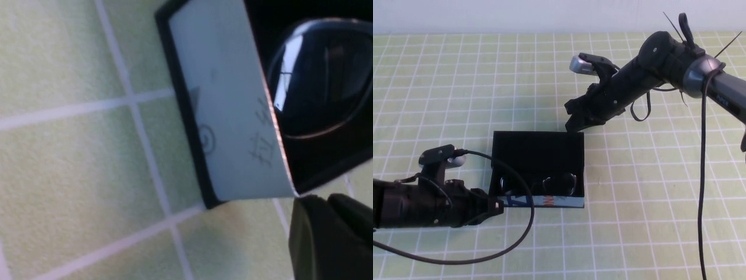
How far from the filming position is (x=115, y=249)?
0.11m

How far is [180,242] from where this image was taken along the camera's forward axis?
12.4cm

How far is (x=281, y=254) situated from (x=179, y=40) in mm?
92

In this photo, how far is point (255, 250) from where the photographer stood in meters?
0.14

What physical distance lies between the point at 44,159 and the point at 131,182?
27 millimetres

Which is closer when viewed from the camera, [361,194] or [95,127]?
[95,127]

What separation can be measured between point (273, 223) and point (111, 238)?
6.8 cm

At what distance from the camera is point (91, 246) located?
0.355 ft

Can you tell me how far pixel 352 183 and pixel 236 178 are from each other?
0.09 m

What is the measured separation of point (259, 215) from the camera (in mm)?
145

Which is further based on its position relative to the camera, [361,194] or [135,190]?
[361,194]

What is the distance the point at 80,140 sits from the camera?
0.11 meters

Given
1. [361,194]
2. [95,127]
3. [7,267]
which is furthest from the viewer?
[361,194]

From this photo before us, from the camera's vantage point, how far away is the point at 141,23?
5.23 inches

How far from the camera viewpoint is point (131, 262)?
0.11 m

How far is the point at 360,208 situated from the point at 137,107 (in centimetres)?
7.5

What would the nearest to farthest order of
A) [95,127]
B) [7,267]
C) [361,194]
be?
[7,267], [95,127], [361,194]

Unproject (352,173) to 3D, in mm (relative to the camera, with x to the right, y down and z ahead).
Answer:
(79, 16, 176)

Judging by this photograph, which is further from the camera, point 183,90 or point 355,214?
point 183,90

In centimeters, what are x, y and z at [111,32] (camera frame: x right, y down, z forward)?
(-2.6, -3.6, 12.5)

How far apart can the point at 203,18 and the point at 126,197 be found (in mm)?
60

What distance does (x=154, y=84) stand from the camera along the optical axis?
131mm

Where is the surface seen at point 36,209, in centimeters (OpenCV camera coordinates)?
(-4.2, 1.9, 10.2)
